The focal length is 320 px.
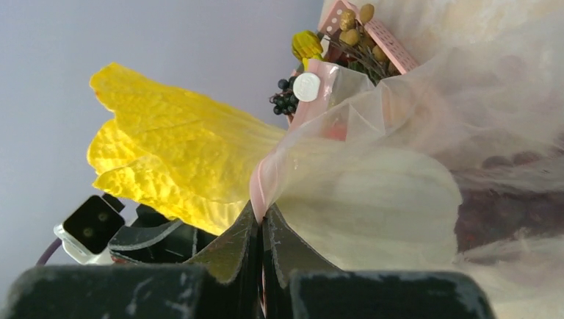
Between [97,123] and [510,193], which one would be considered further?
[97,123]

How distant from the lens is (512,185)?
315 mm

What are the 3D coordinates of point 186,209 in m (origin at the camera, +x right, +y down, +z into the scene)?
(-0.048, 0.025, 0.155)

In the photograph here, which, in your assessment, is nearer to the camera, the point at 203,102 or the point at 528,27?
the point at 203,102

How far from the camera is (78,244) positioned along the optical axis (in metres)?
0.26

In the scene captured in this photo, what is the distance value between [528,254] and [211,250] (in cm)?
32.9

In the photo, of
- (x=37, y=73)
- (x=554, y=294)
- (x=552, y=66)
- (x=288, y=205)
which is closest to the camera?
(x=288, y=205)

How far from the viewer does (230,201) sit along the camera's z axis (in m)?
0.15

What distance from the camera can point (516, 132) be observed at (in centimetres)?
32.0

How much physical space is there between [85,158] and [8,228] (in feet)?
0.60

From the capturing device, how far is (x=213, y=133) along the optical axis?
16.2 cm

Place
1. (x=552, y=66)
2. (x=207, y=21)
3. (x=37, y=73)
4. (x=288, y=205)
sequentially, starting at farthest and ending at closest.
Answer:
(x=207, y=21), (x=37, y=73), (x=552, y=66), (x=288, y=205)

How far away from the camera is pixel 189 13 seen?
623 millimetres

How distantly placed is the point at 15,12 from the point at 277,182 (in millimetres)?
622

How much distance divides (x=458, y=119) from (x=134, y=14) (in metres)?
0.57

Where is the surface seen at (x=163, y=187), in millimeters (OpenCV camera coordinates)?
(-58, 13, 153)

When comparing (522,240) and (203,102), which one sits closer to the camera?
(203,102)

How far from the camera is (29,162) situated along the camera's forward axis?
55.2cm

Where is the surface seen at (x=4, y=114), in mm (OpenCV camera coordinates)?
(-479, -78, 524)

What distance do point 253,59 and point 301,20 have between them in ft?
0.49

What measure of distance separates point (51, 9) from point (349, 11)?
49.8cm

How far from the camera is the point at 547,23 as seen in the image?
0.32 m

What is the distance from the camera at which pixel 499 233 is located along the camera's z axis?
1.014ft
